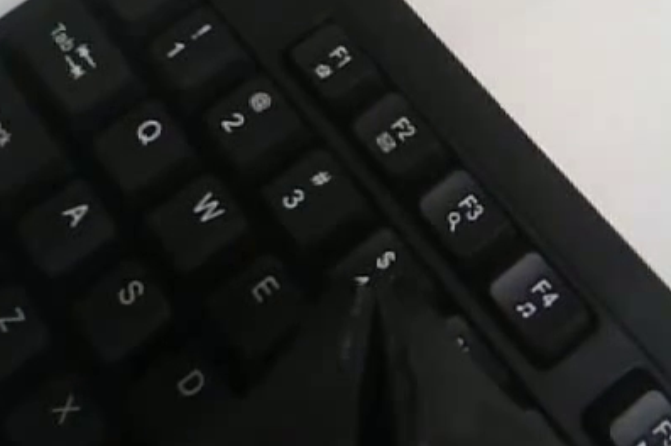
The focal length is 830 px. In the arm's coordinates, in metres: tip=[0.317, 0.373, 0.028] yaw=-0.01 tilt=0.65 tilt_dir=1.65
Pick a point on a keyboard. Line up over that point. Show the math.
Keyboard: pixel (87, 222)
Spot straight below the gripper: (377, 387)
Offset right in the picture ≈ -0.053 m
Offset up in the picture ≈ 0.027 m
Picture right, in the arm's axes = (cos(yaw), sin(yaw)) = (cos(-0.01), sin(-0.01)) = (1.000, -0.010)
Picture up, in the arm's axes = (-sin(yaw), cos(yaw)) = (0.010, 1.000)
Move = offset right × picture right + offset up × picture up = -0.053 × (1.000, -0.010) + 0.027 × (0.010, 1.000) = (-0.053, 0.028) m
Target = tip + move = (0.317, 0.373) + (-0.053, 0.028) = (0.264, 0.401) m
Distance to move = √((-0.053)² + 0.028²) = 0.060 m
Lined up to begin with (within 0.02 m)? 0.060 ≥ 0.02, so no
